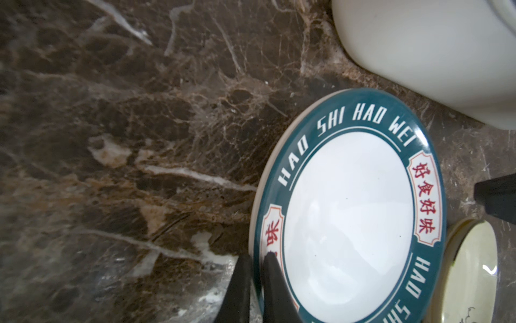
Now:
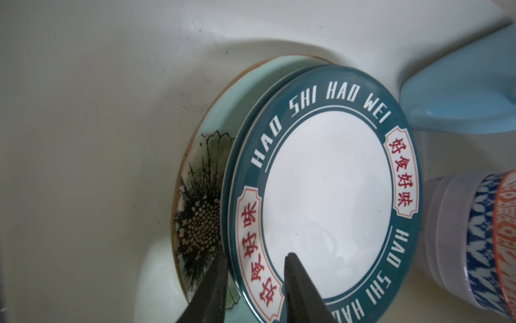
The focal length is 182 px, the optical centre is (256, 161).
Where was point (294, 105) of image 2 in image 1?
moved
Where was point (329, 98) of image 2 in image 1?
moved
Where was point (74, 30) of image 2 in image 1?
out of view
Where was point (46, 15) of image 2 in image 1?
out of view
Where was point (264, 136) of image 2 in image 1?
moved
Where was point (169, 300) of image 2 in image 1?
out of view
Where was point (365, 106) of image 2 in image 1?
moved
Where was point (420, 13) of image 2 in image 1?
out of view
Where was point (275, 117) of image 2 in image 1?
moved
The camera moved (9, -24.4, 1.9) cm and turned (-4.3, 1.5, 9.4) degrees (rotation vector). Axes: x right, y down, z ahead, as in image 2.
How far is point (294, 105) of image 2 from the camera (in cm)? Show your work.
Same point in image 1: it moved, so can't triangulate
Depth by eye ≈ 10.4 cm
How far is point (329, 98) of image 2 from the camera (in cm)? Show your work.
Same point in image 1: it moved, so can't triangulate
Depth by eye ≈ 11.7 cm
